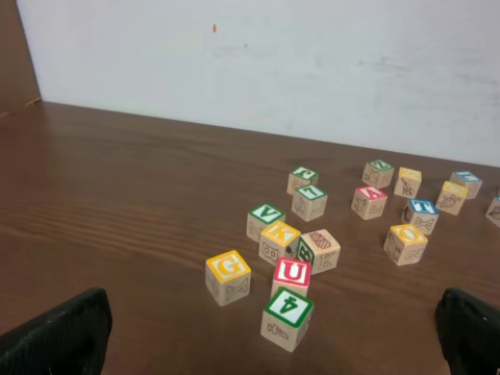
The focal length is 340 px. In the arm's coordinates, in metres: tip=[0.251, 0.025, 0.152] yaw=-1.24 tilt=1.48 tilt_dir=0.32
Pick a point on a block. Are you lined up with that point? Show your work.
Block: at (228, 270)
Where the gripper would land if lowered vertically: below the picture
Gap right in the picture ≈ -0.022 m
Gap up in the picture ≈ 0.145 m
Picture right, in the arm's axes = (cos(yaw), sin(yaw)) = (cos(-1.24), sin(-1.24)) = (0.325, -0.946)
Picture up, in the arm's axes = (-sin(yaw), cos(yaw)) = (0.946, 0.325)
Move = gap right × picture right + gap up × picture up = -0.022 × (0.325, -0.946) + 0.145 × (0.946, 0.325) = (0.130, 0.068) m
Target = tip + move = (0.251, 0.025) + (0.130, 0.068) = (0.381, 0.093) m
Length of the move = √(0.130² + 0.068²) = 0.147 m
Lined up (within 0.02 m)? 0.147 ≥ 0.02, so no
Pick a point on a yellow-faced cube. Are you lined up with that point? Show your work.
Yellow-faced cube: at (454, 192)
Where the gripper would land if lowered vertically: below the picture
Gap right in the picture ≈ 0.253 m
Gap up in the picture ≈ 0.309 m
Picture right, in the arm's axes = (cos(yaw), sin(yaw)) = (cos(-1.24), sin(-1.24)) = (0.325, -0.946)
Picture up, in the arm's axes = (-sin(yaw), cos(yaw)) = (0.946, 0.325)
Move = gap right × picture right + gap up × picture up = 0.253 × (0.325, -0.946) + 0.309 × (0.946, 0.325) = (0.375, -0.139) m
Target = tip + move = (0.251, 0.025) + (0.375, -0.139) = (0.626, -0.114) m
Length of the move = √(0.375² + (-0.139)²) = 0.400 m
Lined up (within 0.02 m)? 0.400 ≥ 0.02, so no
